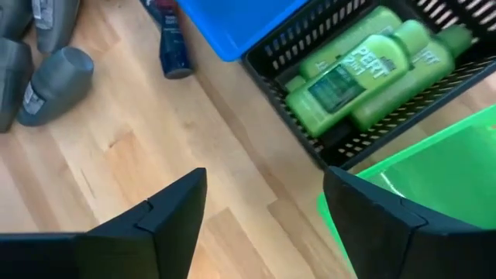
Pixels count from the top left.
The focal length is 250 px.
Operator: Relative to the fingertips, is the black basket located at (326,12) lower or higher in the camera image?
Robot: higher
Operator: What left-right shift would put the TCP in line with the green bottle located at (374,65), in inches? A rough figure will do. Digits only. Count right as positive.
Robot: 3
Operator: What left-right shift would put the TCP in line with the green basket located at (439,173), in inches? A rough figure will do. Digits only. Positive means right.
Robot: 6
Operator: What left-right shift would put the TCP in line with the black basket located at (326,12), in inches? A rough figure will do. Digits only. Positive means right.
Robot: 2
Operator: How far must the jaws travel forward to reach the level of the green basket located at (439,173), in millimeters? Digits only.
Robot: 80
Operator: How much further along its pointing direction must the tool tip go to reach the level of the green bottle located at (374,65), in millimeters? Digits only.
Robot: 75
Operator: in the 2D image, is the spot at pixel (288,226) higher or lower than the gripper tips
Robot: lower
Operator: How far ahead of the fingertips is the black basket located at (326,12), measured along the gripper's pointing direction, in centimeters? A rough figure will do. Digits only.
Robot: 12
